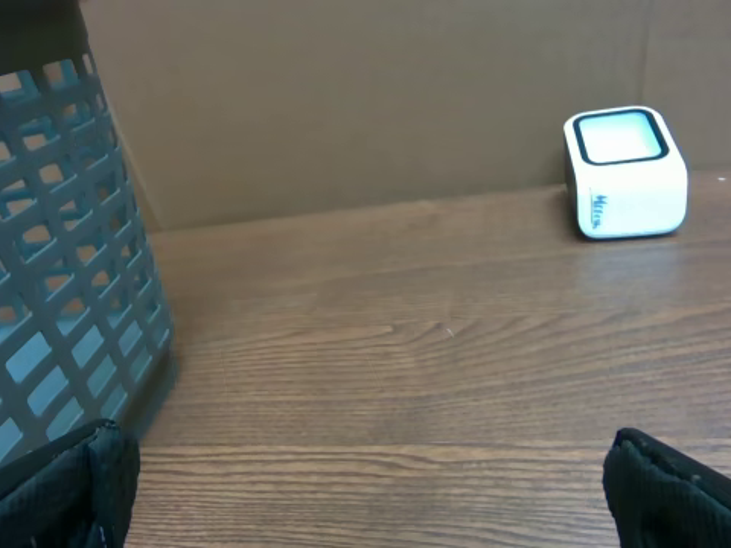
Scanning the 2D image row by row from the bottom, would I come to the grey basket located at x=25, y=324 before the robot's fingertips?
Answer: no
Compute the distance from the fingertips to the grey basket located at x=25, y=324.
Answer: about 215mm
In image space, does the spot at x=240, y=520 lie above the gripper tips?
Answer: no
